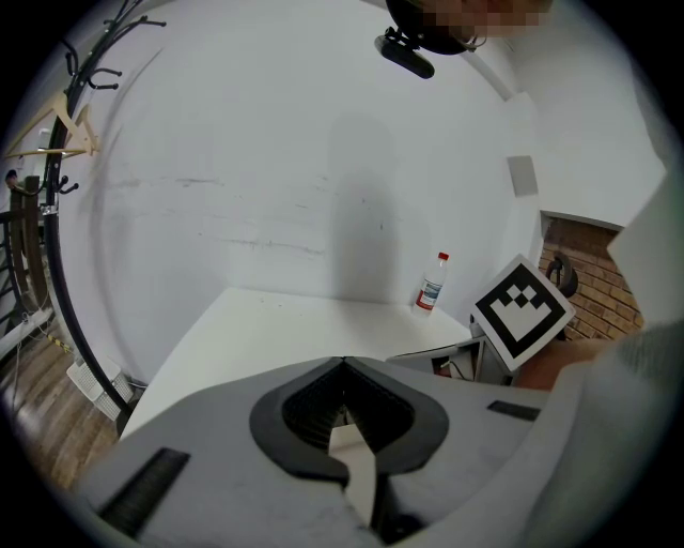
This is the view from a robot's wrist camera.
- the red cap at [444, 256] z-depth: 0.484 metres
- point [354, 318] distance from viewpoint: 0.445 metres
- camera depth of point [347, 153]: 0.415 metres
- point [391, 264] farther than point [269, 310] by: 0.171 metres
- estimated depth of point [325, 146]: 0.395 metres
